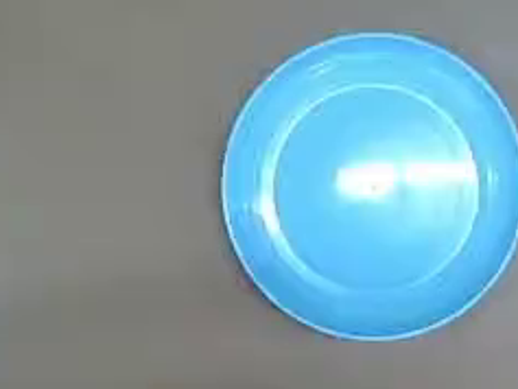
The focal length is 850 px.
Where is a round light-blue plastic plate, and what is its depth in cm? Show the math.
Pixel: (374, 175)
Edges: (373, 33), (373, 339)
Size in the image = 339 − 33 = 306 px
True size ≈ 19.8 cm
Depth = focal length × true size ÷ size in the image = 850 × 19.8 ÷ 306 = 55.0 cm
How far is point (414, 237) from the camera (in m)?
0.569
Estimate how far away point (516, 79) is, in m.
0.565
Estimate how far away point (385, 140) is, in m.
0.562
